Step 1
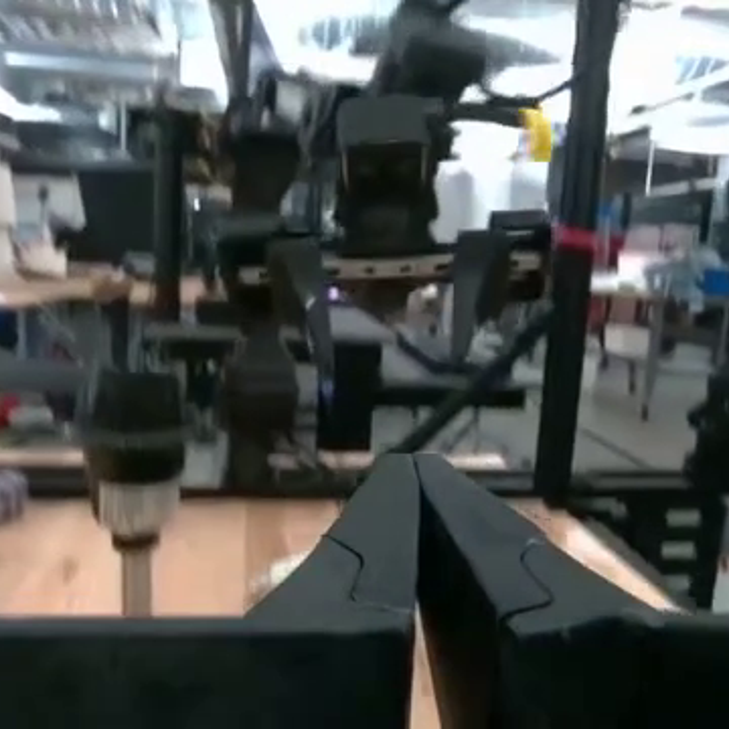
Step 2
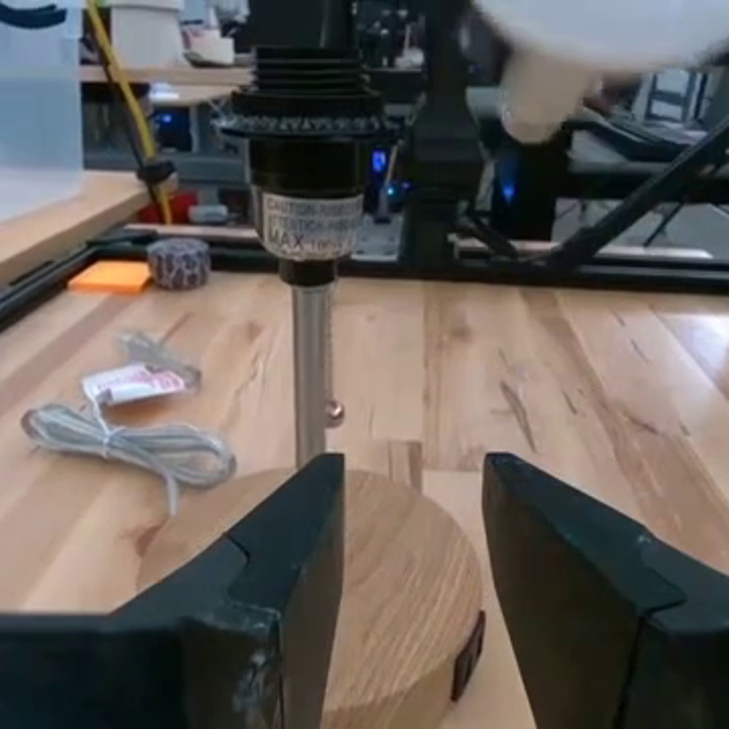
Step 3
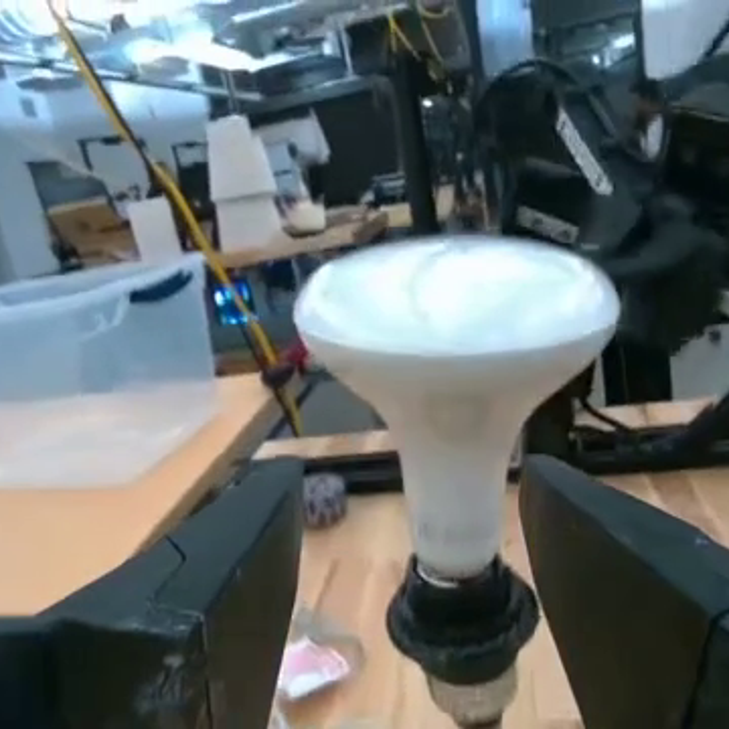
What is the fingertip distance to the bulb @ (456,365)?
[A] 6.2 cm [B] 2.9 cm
A
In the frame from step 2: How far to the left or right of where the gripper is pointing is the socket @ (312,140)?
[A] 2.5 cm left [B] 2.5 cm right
A
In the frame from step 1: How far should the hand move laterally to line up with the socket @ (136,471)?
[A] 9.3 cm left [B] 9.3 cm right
A
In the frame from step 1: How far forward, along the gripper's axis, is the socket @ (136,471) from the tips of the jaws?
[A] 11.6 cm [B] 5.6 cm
A
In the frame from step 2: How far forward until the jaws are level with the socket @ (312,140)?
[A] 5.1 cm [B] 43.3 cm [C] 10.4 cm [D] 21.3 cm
C
